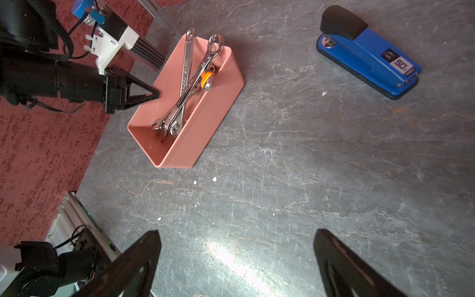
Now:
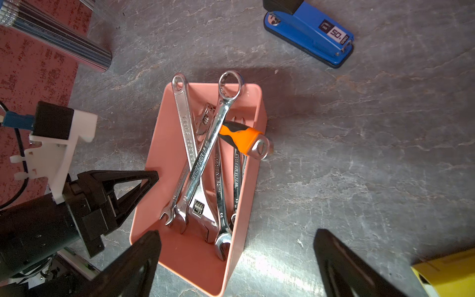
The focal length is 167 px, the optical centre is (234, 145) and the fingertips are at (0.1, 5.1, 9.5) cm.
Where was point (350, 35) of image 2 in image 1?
[418, 68]
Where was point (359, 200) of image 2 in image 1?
[407, 249]
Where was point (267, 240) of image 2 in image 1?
[292, 267]
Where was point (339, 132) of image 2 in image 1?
[390, 168]
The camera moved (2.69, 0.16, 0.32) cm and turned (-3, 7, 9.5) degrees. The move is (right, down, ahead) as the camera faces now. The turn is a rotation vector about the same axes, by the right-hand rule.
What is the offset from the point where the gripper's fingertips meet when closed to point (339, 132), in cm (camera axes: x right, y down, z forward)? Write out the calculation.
In image 1: (390, 168)
Lens distortion: small
With the camera's turn undone = (390, 168) rotated by (3, -7, -9.5) degrees = (356, 136)
Shift in x = 356 - 339 = 17 px
Pixels from centre = 356 - 234 = 122 px
Depth = (focal length × move right - pixels from centre × move ahead) / shift = (167 × 2.69 - 122 × 0.32) / 17 = (449.23 - 39.04) / 17 = 410.19 / 17 = 24.1 cm
Right of the camera ≈ 15.2 cm
Down from the camera ≈ -1.7 cm
From the fingertips = (right, down, depth) - fingertips = (15.2, -1.7, 24.1) - (0.1, 5.1, 9.5) = (15.1, -6.8, 14.6) cm
Would closing now pinch that exact spot? no
